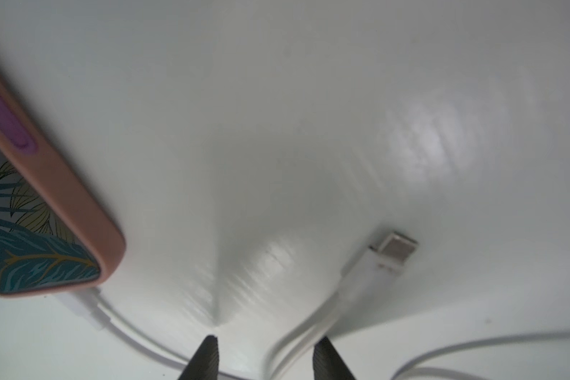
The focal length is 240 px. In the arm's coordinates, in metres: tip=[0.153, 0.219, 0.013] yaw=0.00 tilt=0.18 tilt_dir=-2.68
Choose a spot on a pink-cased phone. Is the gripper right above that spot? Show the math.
Pink-cased phone: at (19, 229)
Going straight down, the gripper lands at: (268, 334)
Error right in the picture ≈ -0.078 m
Error up in the picture ≈ 0.048 m
Picture right, in the arm's axes = (cos(yaw), sin(yaw)) = (cos(0.00), sin(0.00)) = (1.000, 0.000)
Picture up, in the arm's axes = (-sin(yaw), cos(yaw)) = (0.000, 1.000)
Move = error right * picture right + error up * picture up = -0.078 * (1.000, 0.000) + 0.048 * (0.000, 1.000) = (-0.078, 0.048) m
New position = tip + move = (0.153, 0.219) + (-0.078, 0.048) = (0.075, 0.267) m
Length of the move = sqrt((-0.078)^2 + 0.048^2) = 0.092 m
Lined up (within 0.02 m)? 0.092 >= 0.02, so no
